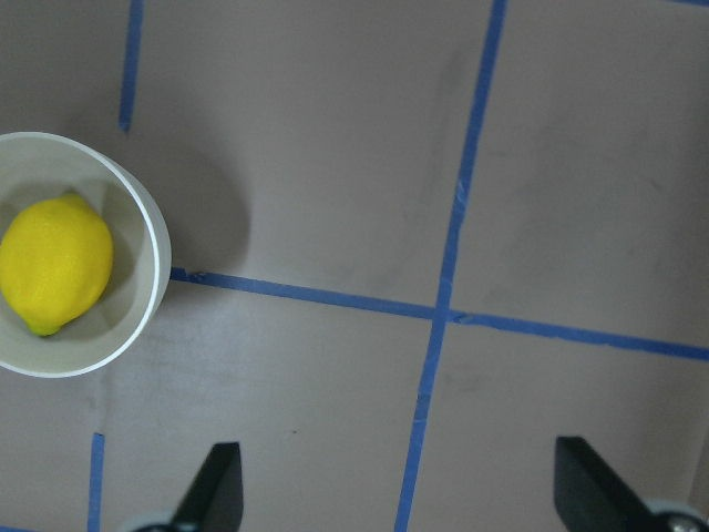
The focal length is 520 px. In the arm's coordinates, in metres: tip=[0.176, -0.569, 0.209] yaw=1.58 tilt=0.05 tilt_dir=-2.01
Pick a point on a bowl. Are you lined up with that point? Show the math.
Bowl: pixel (42, 165)
Going straight down, the gripper lands at: (388, 317)
Error right in the picture ≈ -0.227 m
Error up in the picture ≈ 0.113 m
Picture right, in the arm's axes = (cos(yaw), sin(yaw)) = (cos(1.58), sin(1.58)) = (-0.009, 1.000)
Picture up, in the arm's axes = (-sin(yaw), cos(yaw)) = (-1.000, -0.009)
Move = error right × picture right + error up × picture up = -0.227 × (-0.009, 1.000) + 0.113 × (-1.000, -0.009) = (-0.111, -0.228) m
Target = tip + move = (0.176, -0.569) + (-0.111, -0.228) = (0.065, -0.797) m
Distance to move = √((-0.111)² + (-0.228)²) = 0.254 m
Lined up (within 0.02 m)? 0.254 ≥ 0.02, so no
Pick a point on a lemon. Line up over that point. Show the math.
Lemon: pixel (58, 244)
Going straight down, the gripper lands at: (388, 317)
Error right in the picture ≈ -0.211 m
Error up in the picture ≈ 0.061 m
Picture right, in the arm's axes = (cos(yaw), sin(yaw)) = (cos(1.58), sin(1.58)) = (-0.009, 1.000)
Picture up, in the arm's axes = (-sin(yaw), cos(yaw)) = (-1.000, -0.009)
Move = error right × picture right + error up × picture up = -0.211 × (-0.009, 1.000) + 0.061 × (-1.000, -0.009) = (-0.059, -0.212) m
Target = tip + move = (0.176, -0.569) + (-0.059, -0.212) = (0.117, -0.781) m
Distance to move = √((-0.059)² + (-0.212)²) = 0.220 m
Already lined up (within 0.02 m)? 0.220 ≥ 0.02, so no
